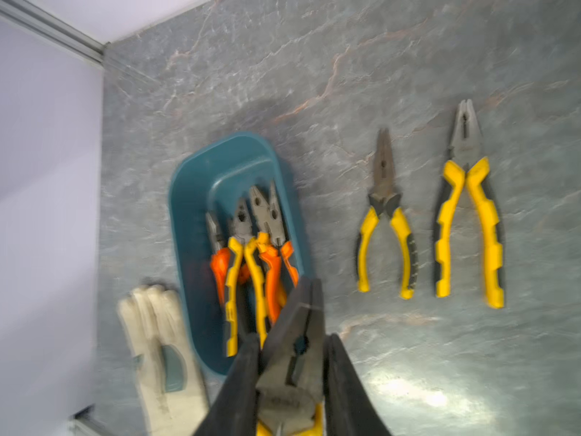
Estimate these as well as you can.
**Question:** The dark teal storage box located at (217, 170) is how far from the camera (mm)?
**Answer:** Approximately 335 mm.

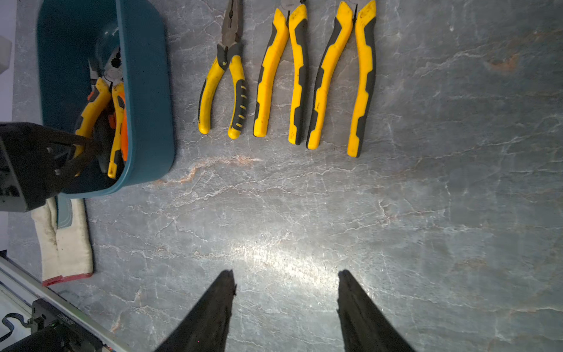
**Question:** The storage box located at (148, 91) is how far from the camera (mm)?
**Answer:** Approximately 226 mm.

